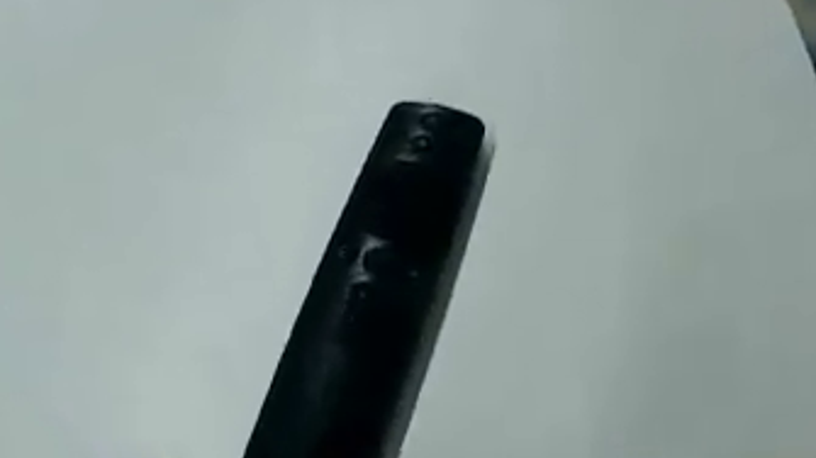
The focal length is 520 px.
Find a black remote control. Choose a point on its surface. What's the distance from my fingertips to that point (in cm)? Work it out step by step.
Where the fingertips would meet: pixel (406, 419), depth ≈ 12.4 cm
Black remote control: pixel (317, 451), depth ≈ 13.3 cm
Forward = object depth - fingertip depth = 13.3 - 12.4 = 0.9 cm
Right of the fingertips ≈ -2.5 cm
Down from the fingertips ≈ 1.4 cm
Straight-line distance = √(forward² + right² + down²) = √(0.9² + (-2.5)² + 1.4²) = 3.0 cm
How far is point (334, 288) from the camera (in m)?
0.156
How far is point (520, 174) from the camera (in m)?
0.191
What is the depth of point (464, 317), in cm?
16.5
